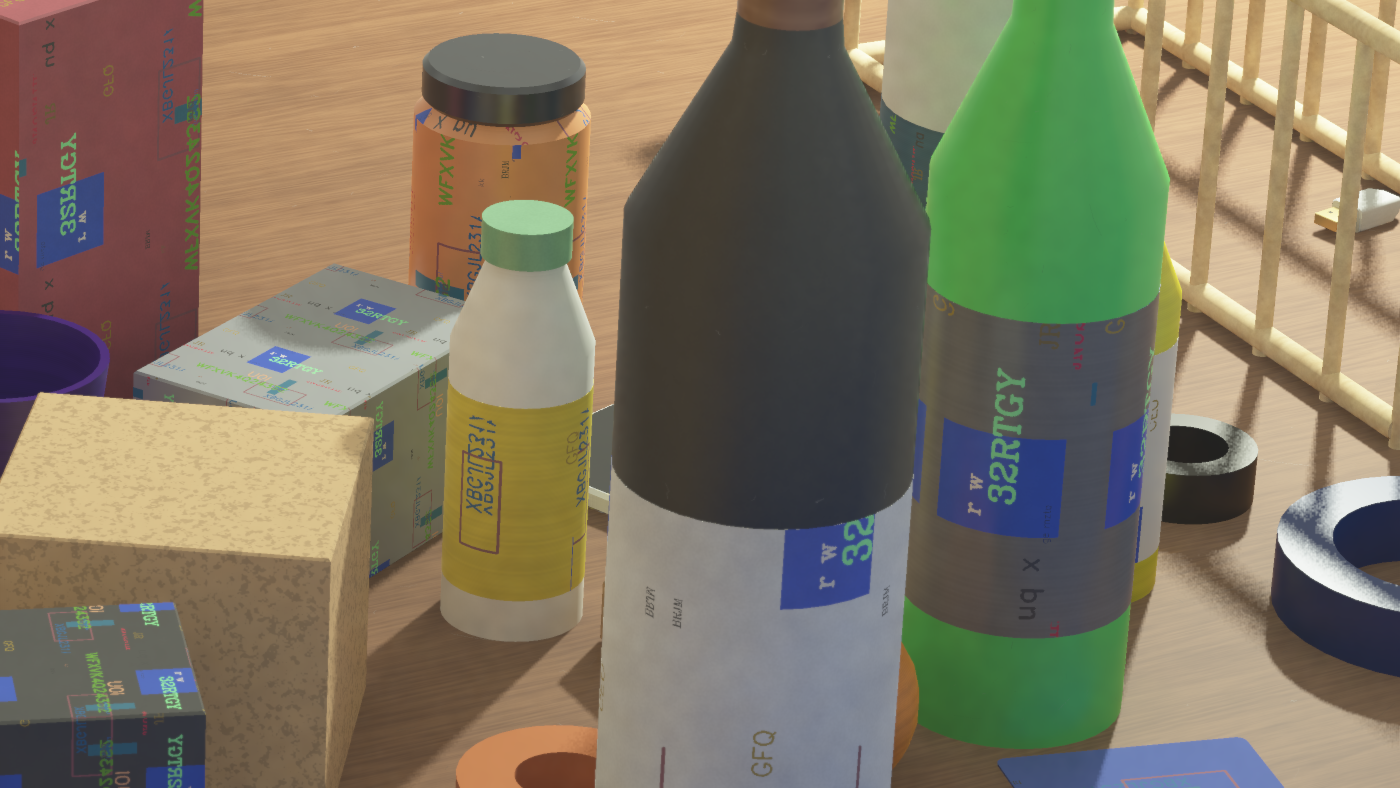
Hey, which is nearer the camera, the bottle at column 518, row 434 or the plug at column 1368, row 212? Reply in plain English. Pretty sure it's the bottle.
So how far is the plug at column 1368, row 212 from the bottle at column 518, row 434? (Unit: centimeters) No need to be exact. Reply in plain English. Around 52 centimeters.
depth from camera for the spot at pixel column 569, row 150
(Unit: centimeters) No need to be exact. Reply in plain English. Close to 197 centimeters.
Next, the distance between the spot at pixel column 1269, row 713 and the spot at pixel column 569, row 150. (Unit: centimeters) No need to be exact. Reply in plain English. About 33 centimeters, straight-line.
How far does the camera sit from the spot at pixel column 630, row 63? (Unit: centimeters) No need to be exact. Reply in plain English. I'd say 235 centimeters.
